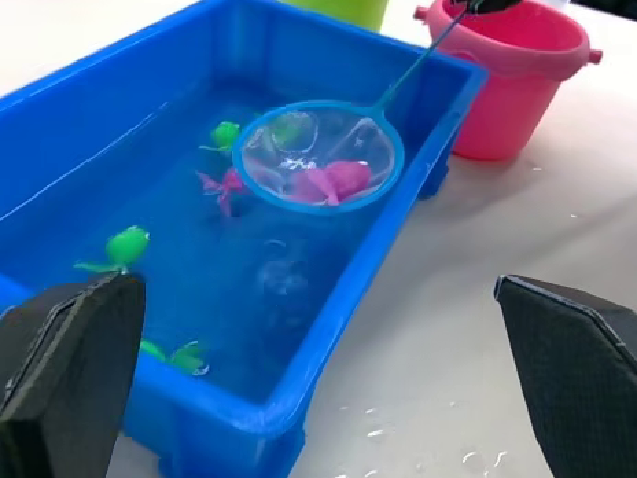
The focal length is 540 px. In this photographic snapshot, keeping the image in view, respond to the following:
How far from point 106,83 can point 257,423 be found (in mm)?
206

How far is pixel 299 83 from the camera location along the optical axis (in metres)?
0.37

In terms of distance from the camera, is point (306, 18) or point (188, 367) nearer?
point (188, 367)

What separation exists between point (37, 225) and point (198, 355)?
11.0 cm

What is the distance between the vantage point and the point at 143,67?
0.29 meters

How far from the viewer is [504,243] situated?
1.071 feet

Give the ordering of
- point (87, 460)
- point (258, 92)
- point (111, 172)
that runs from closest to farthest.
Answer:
point (87, 460) < point (111, 172) < point (258, 92)

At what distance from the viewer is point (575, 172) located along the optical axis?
0.40 meters

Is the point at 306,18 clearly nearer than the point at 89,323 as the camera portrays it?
No

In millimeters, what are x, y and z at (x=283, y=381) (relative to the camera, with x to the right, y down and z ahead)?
(-10, 40, 152)

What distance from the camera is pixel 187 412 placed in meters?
0.15

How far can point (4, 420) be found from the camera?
0.178 ft

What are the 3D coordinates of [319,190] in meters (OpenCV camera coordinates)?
(0.000, -0.022, 0.246)

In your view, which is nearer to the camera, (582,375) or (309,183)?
(582,375)

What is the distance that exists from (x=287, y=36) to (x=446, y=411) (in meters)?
0.26

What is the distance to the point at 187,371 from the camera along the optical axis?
0.21 m

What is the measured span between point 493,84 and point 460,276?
0.12 m

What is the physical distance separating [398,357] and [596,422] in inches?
6.95

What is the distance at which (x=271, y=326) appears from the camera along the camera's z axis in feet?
0.77

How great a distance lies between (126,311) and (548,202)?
1.113 ft

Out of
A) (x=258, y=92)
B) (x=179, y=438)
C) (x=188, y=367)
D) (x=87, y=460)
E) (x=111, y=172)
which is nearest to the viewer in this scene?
(x=87, y=460)

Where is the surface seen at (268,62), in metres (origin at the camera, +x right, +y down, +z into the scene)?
(-0.035, -0.122, 0.375)

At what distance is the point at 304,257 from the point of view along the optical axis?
0.26 meters
